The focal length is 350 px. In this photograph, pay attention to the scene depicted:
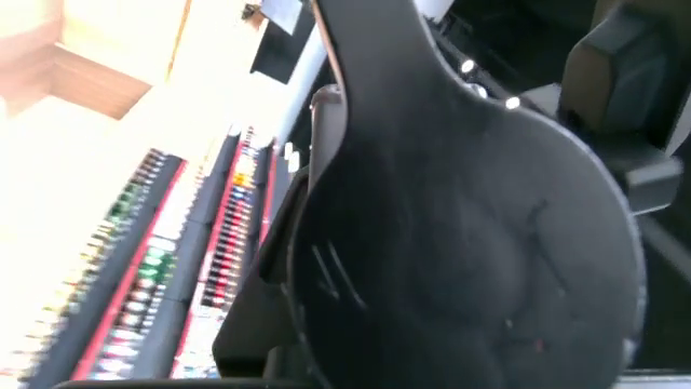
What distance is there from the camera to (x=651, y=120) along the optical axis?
0.16 metres

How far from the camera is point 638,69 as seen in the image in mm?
150

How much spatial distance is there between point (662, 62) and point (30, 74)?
3.720 feet

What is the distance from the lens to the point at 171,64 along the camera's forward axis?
931 millimetres

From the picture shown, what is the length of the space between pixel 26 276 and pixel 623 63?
0.69m

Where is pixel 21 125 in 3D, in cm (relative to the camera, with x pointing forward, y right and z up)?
(78.7, -72.7, 15.1)

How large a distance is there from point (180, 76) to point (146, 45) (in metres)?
0.10

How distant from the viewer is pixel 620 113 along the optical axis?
159mm

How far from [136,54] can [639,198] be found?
106.1 centimetres

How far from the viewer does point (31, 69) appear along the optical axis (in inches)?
32.60

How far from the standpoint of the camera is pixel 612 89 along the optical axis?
154mm

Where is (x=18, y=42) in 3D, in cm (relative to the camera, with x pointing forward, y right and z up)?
(74.7, -69.3, 32.0)

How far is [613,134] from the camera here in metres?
0.17

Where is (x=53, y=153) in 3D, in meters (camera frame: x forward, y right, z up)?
(0.777, -0.646, 0.086)

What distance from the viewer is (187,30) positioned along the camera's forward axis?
2.937ft

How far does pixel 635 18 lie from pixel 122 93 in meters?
1.07

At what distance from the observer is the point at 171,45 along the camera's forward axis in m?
0.90
